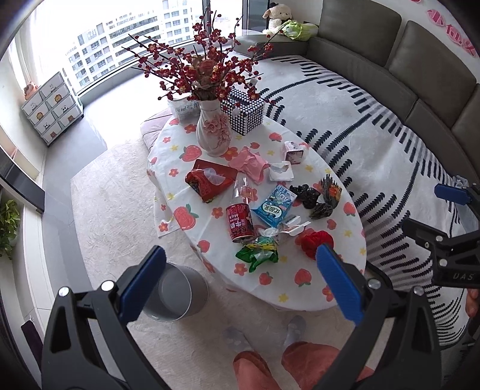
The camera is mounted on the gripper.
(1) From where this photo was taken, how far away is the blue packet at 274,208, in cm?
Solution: 49.5cm
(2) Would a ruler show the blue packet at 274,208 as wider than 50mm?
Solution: yes
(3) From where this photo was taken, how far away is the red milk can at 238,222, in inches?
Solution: 17.8in
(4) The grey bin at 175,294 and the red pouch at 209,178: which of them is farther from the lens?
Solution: the grey bin
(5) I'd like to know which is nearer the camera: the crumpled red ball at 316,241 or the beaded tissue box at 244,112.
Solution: the crumpled red ball
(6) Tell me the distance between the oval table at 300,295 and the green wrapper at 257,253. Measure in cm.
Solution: 17.4cm
